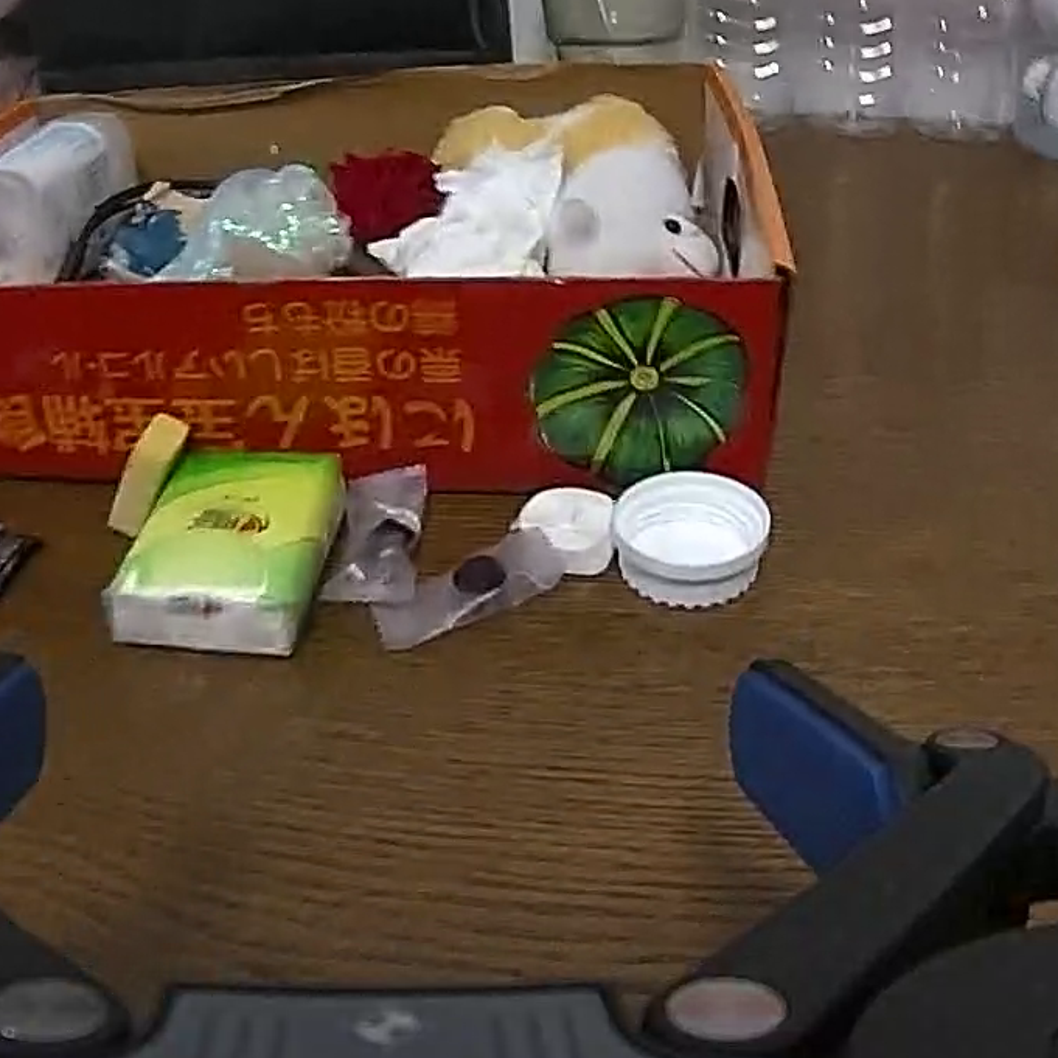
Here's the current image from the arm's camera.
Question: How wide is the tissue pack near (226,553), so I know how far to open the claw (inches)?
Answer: 2.0 in.

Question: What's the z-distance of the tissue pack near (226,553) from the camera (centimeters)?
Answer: 28.8 cm.

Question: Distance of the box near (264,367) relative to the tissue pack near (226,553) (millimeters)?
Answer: 58 mm.

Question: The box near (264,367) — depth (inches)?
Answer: 12.6 in.

